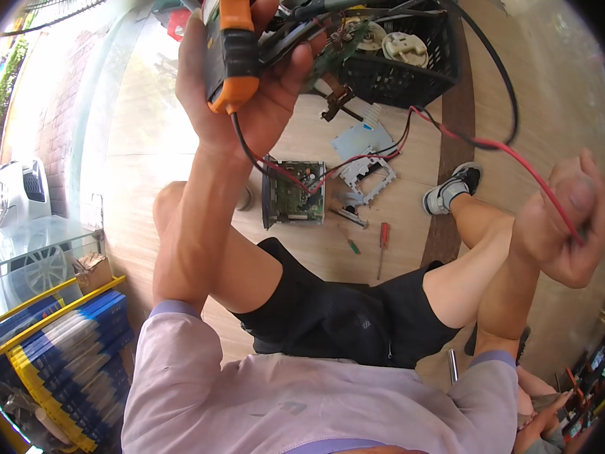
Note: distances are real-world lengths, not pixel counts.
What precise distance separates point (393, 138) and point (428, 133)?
135 millimetres

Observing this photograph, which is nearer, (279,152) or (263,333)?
(263,333)

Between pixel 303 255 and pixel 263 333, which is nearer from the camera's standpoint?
pixel 263 333

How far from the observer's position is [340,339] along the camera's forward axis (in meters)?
0.381

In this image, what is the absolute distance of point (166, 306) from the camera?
0.241 m

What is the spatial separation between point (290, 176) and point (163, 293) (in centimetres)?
52.1

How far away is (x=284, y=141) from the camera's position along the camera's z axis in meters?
0.720

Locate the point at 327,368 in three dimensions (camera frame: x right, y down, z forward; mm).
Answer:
(46, 247, 351)

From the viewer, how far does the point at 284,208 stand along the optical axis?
70.9 centimetres

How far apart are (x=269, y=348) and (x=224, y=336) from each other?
0.534 metres

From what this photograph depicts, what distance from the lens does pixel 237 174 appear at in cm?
20.9

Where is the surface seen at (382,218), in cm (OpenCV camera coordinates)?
(25.5, -2.8, 70.8)

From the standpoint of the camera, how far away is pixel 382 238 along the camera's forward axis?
710 millimetres

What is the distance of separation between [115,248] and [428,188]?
1.401m

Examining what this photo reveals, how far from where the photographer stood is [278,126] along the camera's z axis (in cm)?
18.8

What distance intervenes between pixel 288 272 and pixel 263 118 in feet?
1.278

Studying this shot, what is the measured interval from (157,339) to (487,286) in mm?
422

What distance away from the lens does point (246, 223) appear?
751mm

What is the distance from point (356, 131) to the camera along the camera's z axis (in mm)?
658

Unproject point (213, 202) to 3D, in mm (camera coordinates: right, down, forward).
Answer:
(-86, -24, 212)
